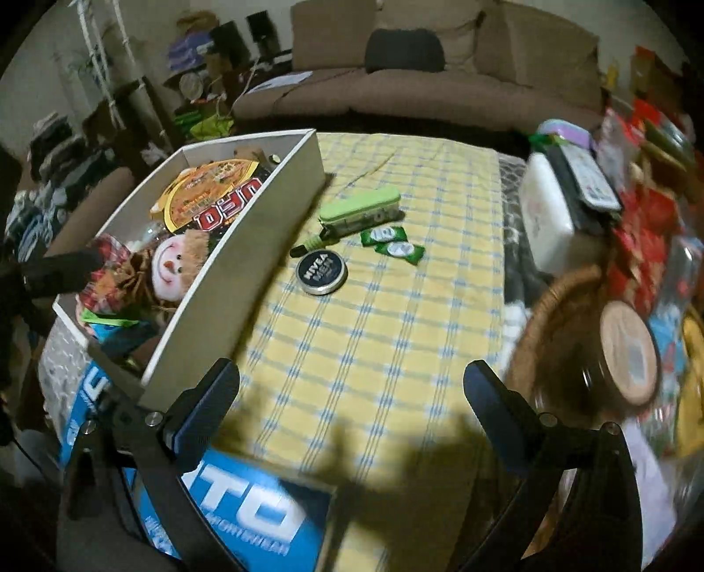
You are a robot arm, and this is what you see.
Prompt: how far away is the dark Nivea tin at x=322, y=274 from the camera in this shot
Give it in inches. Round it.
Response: The dark Nivea tin at x=322, y=274 sits about 12 inches away.

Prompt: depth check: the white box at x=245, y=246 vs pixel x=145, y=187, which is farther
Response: Probably pixel x=145, y=187.

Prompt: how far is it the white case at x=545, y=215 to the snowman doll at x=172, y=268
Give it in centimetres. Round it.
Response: Straight line: 41 centimetres.

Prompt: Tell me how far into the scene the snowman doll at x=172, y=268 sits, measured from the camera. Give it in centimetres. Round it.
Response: Roughly 23 centimetres from the viewpoint.

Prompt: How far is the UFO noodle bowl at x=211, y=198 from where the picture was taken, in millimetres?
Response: It's about 316 millimetres away.

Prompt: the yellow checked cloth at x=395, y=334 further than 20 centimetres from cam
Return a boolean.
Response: True

